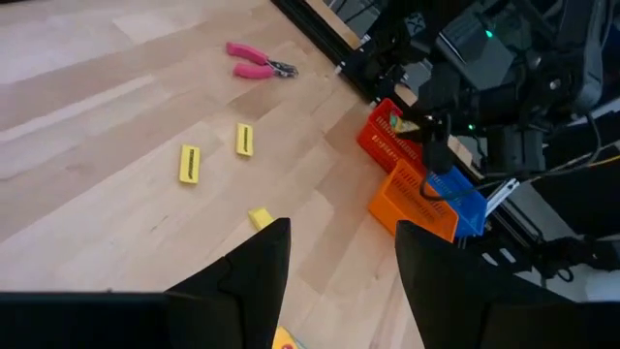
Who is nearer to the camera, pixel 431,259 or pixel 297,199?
The closer one is pixel 431,259.
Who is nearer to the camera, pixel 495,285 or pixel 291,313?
The closer one is pixel 495,285.
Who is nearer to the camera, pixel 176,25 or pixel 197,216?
The closer one is pixel 197,216.
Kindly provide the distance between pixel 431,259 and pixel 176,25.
0.559 meters or so.
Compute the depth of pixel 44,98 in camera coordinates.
Maybe 0.347 meters.
